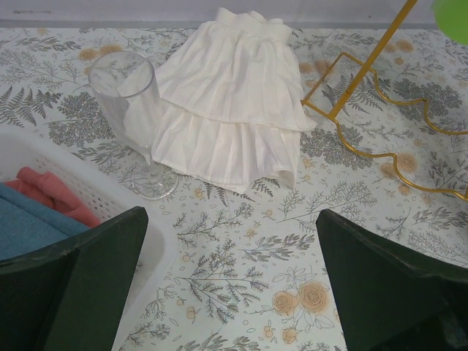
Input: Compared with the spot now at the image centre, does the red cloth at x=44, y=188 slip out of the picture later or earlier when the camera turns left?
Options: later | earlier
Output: later
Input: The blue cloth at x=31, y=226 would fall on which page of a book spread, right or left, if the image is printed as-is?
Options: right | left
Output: left
